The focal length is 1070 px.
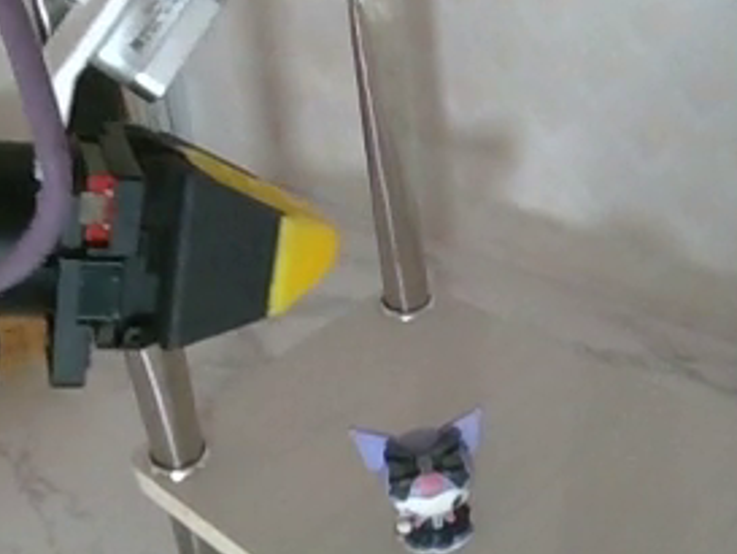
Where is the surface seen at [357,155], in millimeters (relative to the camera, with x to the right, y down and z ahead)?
(-9, -91, 793)

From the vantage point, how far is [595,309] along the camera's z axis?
0.687 meters

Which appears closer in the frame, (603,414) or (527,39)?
(603,414)

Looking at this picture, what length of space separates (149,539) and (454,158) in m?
0.328

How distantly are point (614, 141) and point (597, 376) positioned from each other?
0.169 m

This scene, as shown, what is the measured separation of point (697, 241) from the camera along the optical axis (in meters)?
0.629

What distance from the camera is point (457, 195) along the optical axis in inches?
29.19

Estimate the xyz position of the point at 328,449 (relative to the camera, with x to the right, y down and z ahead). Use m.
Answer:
(-0.019, 0.080, 0.498)

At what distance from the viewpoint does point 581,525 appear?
1.462 ft

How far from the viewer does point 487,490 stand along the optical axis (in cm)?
46.8

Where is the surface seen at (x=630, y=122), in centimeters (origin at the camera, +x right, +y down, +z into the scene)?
(15.0, -8.9, 61.9)

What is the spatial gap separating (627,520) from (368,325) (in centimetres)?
18.7

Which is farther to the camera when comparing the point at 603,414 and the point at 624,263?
the point at 624,263

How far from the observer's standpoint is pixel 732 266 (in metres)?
0.622

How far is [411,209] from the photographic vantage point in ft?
1.854

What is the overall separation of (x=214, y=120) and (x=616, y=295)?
1.253ft

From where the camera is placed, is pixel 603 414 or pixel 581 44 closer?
pixel 603 414

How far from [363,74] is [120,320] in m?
0.233

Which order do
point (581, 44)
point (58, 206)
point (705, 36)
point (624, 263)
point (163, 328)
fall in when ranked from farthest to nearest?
point (624, 263)
point (581, 44)
point (705, 36)
point (163, 328)
point (58, 206)

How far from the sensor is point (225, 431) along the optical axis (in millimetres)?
515

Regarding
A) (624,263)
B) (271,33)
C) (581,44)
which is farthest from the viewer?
(271,33)

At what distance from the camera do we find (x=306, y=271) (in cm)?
34.8

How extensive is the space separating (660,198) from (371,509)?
280 millimetres
